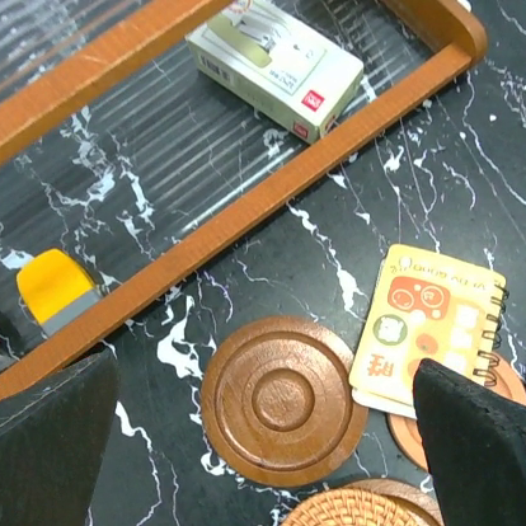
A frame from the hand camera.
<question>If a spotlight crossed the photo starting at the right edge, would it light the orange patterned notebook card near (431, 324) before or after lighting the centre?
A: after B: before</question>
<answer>B</answer>
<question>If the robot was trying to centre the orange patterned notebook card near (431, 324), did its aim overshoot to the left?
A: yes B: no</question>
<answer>A</answer>
